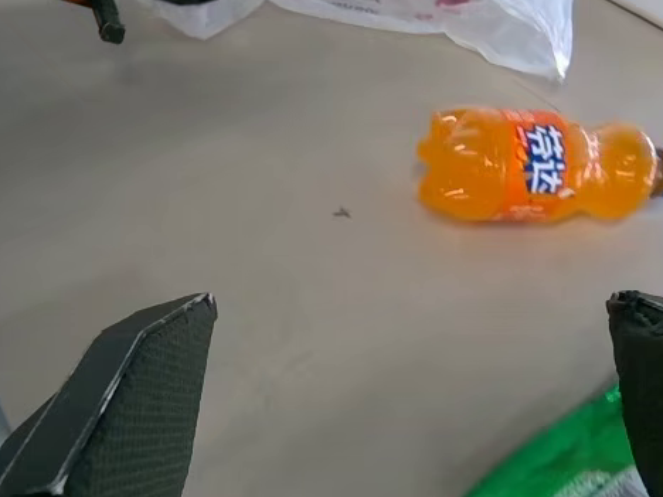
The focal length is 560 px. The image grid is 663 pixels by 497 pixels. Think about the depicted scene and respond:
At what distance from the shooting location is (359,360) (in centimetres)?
23.6

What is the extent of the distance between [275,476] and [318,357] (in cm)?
5.4

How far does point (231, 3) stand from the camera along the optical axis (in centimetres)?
43.1

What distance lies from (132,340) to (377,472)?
151mm

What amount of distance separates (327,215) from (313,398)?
4.23 inches

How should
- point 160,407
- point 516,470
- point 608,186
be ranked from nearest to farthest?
point 160,407, point 516,470, point 608,186

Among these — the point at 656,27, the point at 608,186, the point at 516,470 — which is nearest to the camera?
the point at 516,470

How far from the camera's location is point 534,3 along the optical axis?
1.310ft

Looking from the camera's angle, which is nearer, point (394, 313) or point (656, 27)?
point (394, 313)

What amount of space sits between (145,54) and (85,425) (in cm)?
37.1

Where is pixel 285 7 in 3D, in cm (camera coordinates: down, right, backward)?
(-19.3, -3.6, -45.4)

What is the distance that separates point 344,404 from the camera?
221mm

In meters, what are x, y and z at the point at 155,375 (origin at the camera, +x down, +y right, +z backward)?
(0.018, -0.024, -0.077)

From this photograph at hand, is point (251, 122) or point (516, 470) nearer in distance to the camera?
point (516, 470)

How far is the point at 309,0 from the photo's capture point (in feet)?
1.459

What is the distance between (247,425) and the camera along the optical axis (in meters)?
0.210

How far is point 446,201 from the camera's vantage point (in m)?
0.293

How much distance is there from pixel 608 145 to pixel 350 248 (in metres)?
0.156

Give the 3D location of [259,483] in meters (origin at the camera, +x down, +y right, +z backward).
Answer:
(0.083, -0.025, -0.195)

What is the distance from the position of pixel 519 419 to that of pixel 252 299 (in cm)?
12.6

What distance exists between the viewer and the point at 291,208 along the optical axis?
29.6 cm

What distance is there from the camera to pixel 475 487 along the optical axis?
0.203m

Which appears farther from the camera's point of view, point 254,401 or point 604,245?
point 604,245
